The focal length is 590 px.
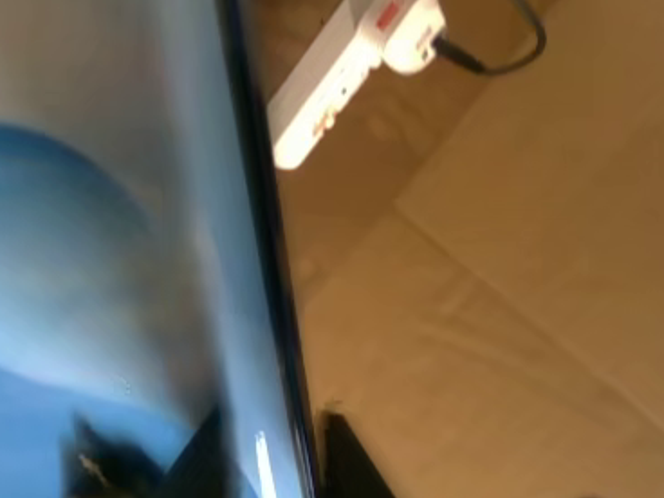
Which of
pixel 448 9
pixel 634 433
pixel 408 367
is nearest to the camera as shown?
pixel 448 9

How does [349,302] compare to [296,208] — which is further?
[349,302]

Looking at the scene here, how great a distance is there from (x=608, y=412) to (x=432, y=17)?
0.530 meters

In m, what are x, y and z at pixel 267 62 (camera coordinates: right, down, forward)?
(-0.042, -0.120, 0.370)

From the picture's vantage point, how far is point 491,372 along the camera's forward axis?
0.743 m

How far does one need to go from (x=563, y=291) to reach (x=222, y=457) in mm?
710

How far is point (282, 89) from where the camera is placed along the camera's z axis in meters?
0.397

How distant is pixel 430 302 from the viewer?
77.3 centimetres

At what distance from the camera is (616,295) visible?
2.318ft

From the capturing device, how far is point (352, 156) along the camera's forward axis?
592mm

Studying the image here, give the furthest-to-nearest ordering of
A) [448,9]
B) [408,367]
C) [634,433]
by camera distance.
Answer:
1. [408,367]
2. [634,433]
3. [448,9]

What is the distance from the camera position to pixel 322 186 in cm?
58.8

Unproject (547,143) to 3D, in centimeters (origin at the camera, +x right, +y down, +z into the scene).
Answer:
(26.3, -13.1, 74.4)

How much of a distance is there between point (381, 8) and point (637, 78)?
478 mm

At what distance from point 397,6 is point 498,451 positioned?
1.843 feet

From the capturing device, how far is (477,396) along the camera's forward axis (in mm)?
746

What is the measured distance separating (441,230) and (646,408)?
30.5 cm

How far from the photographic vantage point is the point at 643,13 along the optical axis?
0.720m

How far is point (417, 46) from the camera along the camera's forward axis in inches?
15.06

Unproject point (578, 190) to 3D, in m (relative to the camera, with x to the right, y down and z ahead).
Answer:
(0.292, -0.071, 0.728)

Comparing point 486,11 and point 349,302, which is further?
point 349,302

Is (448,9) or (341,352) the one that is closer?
(448,9)

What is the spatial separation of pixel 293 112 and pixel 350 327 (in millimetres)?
457
